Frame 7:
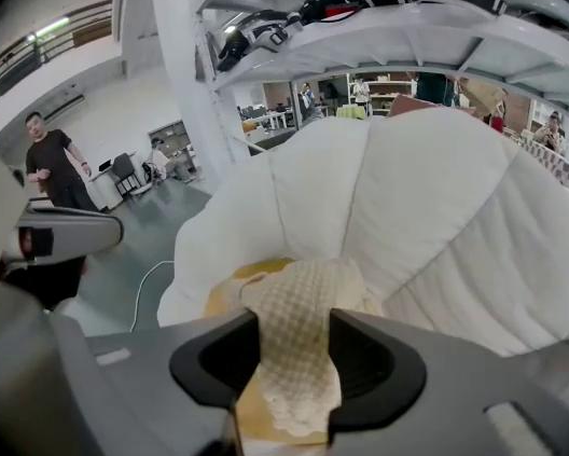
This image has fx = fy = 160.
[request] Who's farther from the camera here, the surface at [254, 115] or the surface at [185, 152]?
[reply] The surface at [254, 115].
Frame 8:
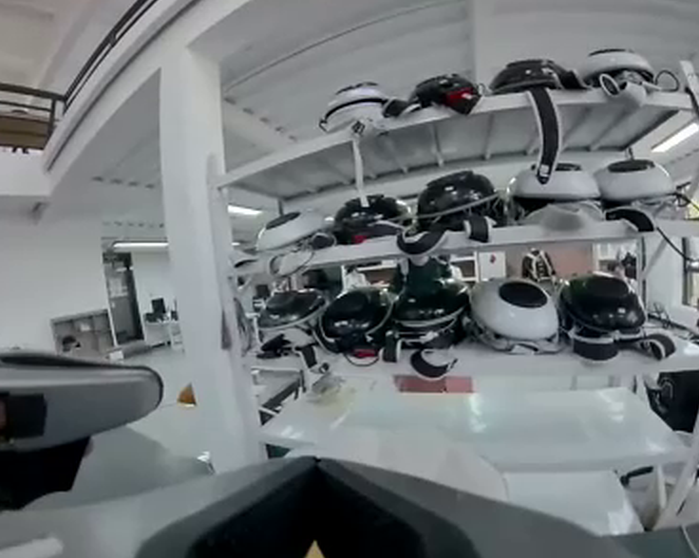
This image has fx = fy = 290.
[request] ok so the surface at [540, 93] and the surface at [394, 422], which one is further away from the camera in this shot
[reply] The surface at [394, 422].
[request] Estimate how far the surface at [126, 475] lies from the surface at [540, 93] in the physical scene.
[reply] Approximately 2592 millimeters.
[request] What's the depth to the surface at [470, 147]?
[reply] Approximately 1189 millimeters.
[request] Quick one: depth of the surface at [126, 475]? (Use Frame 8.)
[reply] Approximately 1167 millimeters.
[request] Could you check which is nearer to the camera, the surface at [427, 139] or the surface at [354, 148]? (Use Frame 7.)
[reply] The surface at [427, 139].
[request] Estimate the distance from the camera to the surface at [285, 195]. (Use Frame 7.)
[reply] Approximately 367 millimeters.
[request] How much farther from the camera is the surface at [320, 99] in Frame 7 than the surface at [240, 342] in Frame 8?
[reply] 3024 millimeters.
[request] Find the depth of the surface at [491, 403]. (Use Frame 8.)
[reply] Approximately 1265 millimeters.
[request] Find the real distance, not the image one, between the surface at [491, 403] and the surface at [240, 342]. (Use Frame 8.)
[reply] Approximately 1248 millimeters.
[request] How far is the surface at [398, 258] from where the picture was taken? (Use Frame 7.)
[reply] Approximately 214 millimeters.
